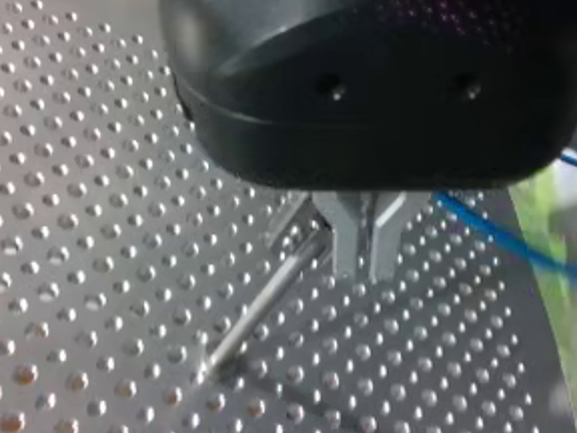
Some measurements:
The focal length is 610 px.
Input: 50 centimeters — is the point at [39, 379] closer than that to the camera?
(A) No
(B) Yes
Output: (B) Yes
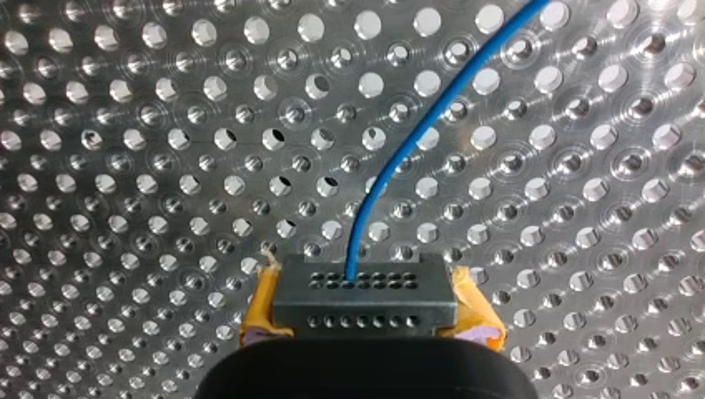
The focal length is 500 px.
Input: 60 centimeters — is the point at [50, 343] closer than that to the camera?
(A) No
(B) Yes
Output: (B) Yes
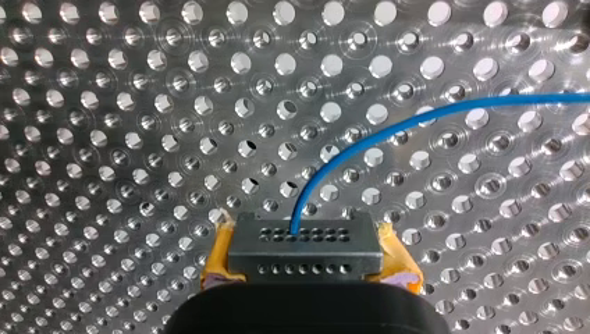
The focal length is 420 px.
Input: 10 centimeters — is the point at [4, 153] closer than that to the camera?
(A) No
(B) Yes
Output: (A) No
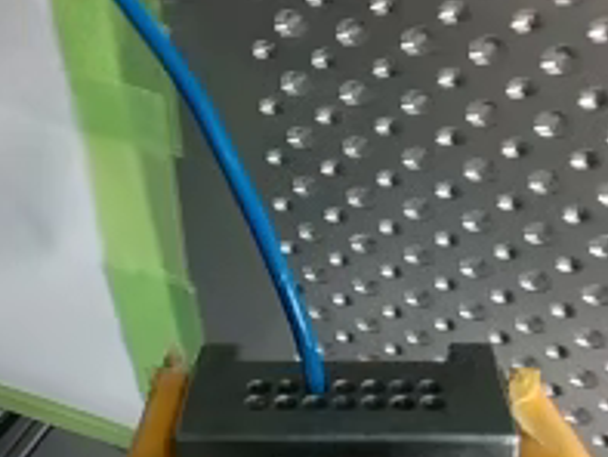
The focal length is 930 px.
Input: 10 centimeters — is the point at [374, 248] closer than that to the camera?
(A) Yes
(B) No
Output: (B) No
